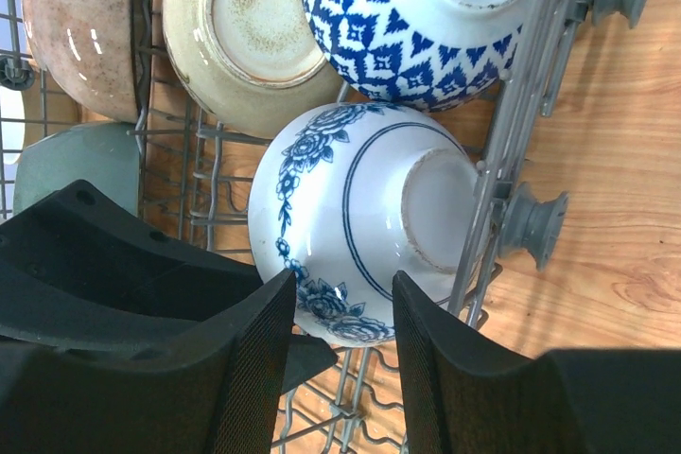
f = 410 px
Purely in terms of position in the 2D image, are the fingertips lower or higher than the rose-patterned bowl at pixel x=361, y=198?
lower

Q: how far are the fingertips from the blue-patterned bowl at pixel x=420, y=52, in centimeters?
~9.0 centimetres

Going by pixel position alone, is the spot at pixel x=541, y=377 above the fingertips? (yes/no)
no

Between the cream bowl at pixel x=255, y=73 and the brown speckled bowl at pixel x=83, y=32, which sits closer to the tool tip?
the cream bowl

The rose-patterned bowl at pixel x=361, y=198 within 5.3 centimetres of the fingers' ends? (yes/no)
yes

